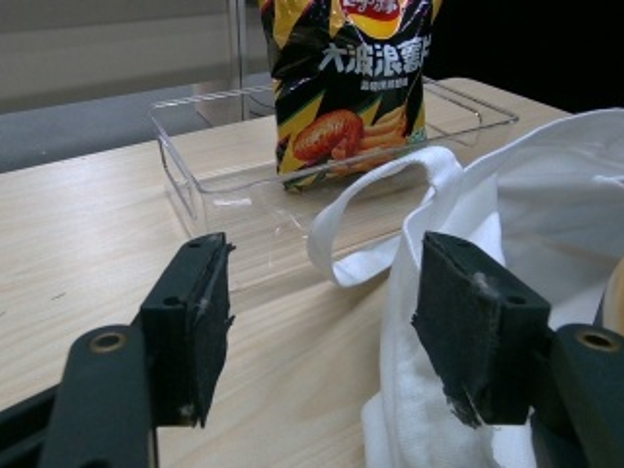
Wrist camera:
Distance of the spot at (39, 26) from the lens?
Close to 117 centimetres.

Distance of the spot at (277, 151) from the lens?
Close to 36 centimetres.

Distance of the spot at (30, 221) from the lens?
Close to 33 centimetres.

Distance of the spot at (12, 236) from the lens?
Close to 31 centimetres.

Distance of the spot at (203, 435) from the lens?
Close to 20 centimetres.

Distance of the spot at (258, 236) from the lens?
Close to 27 centimetres.

